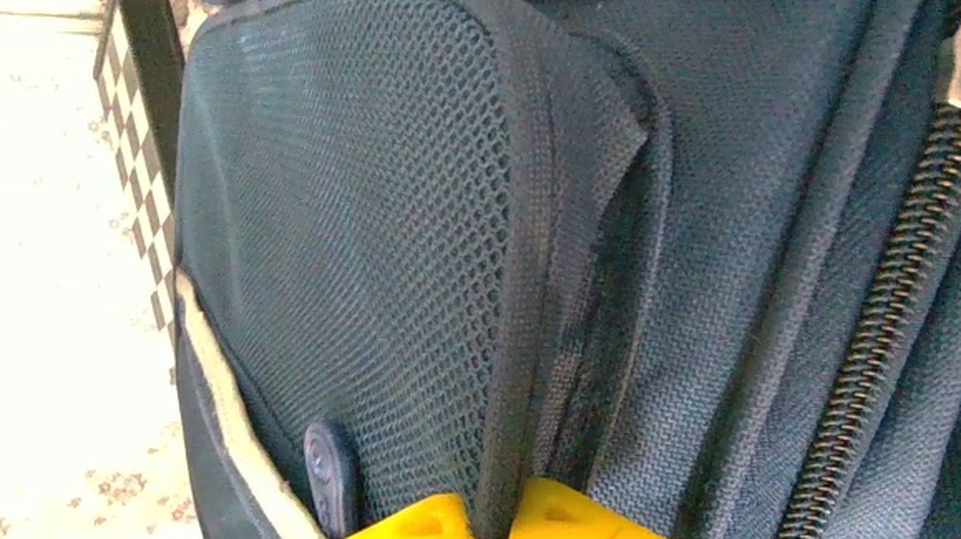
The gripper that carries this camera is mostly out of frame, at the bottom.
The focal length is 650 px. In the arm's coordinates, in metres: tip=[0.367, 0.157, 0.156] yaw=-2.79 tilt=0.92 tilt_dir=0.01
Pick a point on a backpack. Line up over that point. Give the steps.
Backpack: pixel (649, 241)
Going straight down, the gripper lands at: (563, 486)
Gap right in the picture ~ 0.006 m
Gap up in the picture ~ 0.038 m
Picture right, in the arm's axes = (cos(yaw), sin(yaw)) = (cos(-2.79), sin(-2.79)) = (-0.939, -0.344)
Picture up, in the arm's axes = (-sin(yaw), cos(yaw)) = (0.344, -0.939)
Move = gap right * picture right + gap up * picture up = 0.006 * (-0.939, -0.344) + 0.038 * (0.344, -0.939) = (0.007, -0.038) m
Goal = tip + move = (0.367, 0.157) + (0.007, -0.038) = (0.374, 0.119) m
Distance to move = sqrt(0.007**2 + (-0.038)**2) = 0.039 m
Lined up before moving (within 0.02 m)? 0.039 >= 0.02, so no
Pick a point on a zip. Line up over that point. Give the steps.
Zip: pixel (845, 428)
Going straight down, the gripper lands at: (563, 486)
Gap right in the picture ~ 0.028 m
Gap up in the picture ~ 0.009 m
Picture right, in the arm's axes = (cos(yaw), sin(yaw)) = (cos(-2.79), sin(-2.79)) = (-0.939, -0.344)
Picture up, in the arm's axes = (-sin(yaw), cos(yaw)) = (0.344, -0.939)
Move = gap right * picture right + gap up * picture up = 0.028 * (-0.939, -0.344) + 0.009 * (0.344, -0.939) = (-0.023, -0.018) m
Goal = tip + move = (0.367, 0.157) + (-0.023, -0.018) = (0.344, 0.139) m
Distance to move = sqrt((-0.023)**2 + (-0.018)**2) = 0.029 m
Lined up before moving (within 0.02 m)? 0.029 >= 0.02, so no
